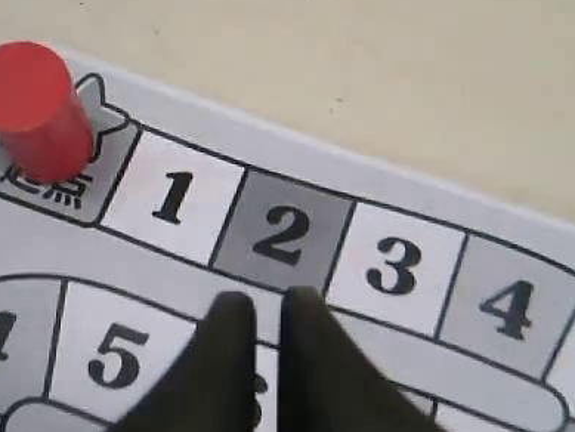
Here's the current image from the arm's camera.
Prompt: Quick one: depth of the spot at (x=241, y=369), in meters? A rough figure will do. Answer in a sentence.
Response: Measured from the camera, the spot at (x=241, y=369) is 0.09 m away.

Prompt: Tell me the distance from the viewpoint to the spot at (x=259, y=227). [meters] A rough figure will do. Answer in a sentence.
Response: The camera is separated from the spot at (x=259, y=227) by 0.29 m.

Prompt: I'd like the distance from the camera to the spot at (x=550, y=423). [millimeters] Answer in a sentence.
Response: Relative to the camera, the spot at (x=550, y=423) sits at a depth of 282 mm.

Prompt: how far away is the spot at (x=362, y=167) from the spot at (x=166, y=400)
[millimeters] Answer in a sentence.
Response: As the crow flies, the spot at (x=166, y=400) to the spot at (x=362, y=167) is 229 mm.

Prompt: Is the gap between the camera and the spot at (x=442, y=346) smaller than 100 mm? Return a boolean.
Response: False

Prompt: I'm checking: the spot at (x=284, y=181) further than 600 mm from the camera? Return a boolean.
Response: False

